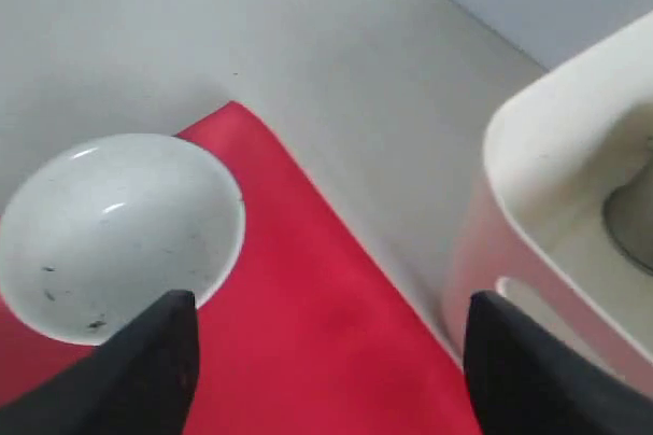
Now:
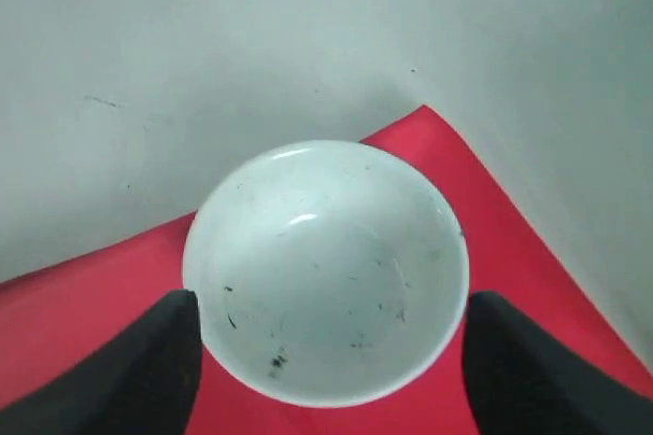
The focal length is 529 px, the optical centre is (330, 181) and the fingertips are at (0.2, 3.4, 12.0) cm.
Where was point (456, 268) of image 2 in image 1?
[237, 228]
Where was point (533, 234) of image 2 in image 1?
[321, 200]
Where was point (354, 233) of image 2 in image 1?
[170, 213]
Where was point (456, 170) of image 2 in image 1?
[261, 154]
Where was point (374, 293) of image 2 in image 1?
[188, 262]
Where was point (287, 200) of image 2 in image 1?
[104, 190]
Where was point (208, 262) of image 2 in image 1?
[23, 247]
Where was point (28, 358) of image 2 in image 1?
out of view
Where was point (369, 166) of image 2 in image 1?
[170, 153]
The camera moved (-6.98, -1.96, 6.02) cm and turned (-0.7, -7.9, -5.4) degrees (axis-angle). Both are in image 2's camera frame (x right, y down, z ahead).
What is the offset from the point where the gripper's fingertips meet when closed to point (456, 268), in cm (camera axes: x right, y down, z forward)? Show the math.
Match in image 1: (237, 228)
Lens distortion: small
Corrected for the turn = (237, 228) rotated by (0.7, 7.9, 5.4) degrees = (307, 215)
Shift in x = 307 - 456 = -149 px
Pixels from centre = 307 - 330 = -23 px
Depth = (focal length * move right - pixels from centre * move ahead) / shift = (529 * (-6.98) - (-23) * 6.02) / (-149) = (-3692.42 - (-138.46)) / (-149) = -3553.96 / (-149) = 23.9 cm
Right of the camera = (x - centre x) * depth / focal length = (456 - 330) * 23.9 / 529 = 5.7 cm
Down from the camera = (y - centre y) * depth / focal length = (268 - 181) * 23.9 / 529 = 3.9 cm
From the fingertips = (right, down, depth) - fingertips = (5.7, 3.9, 23.9) - (0.2, 3.4, 12.0) = (5.5, 0.5, 11.9) cm
Between the fingers? no
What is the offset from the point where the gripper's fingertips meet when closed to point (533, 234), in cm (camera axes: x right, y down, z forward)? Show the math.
Match in image 1: (321, 200)
Lens distortion: small
Corrected for the turn = (321, 200) rotated by (0.7, 7.9, 5.4) degrees = (393, 196)
Shift in x = 393 - 533 = -140 px
Pixels from centre = 393 - 330 = 63 px
Depth = (focal length * move right - pixels from centre * move ahead) / shift = (529 * (-6.98) - 63 * 6.02) / (-140) = (-3692.42 - 379.26) / (-140) = -4071.68 / (-140) = 29.1 cm
Right of the camera = (x - centre x) * depth / focal length = (533 - 330) * 29.1 / 529 = 11.2 cm
Down from the camera = (y - centre y) * depth / focal length = (234 - 181) * 29.1 / 529 = 2.9 cm
From the fingertips = (right, down, depth) - fingertips = (11.2, 2.9, 29.1) - (0.2, 3.4, 12.0) = (11.0, -0.5, 17.1) cm
Between the fingers? no
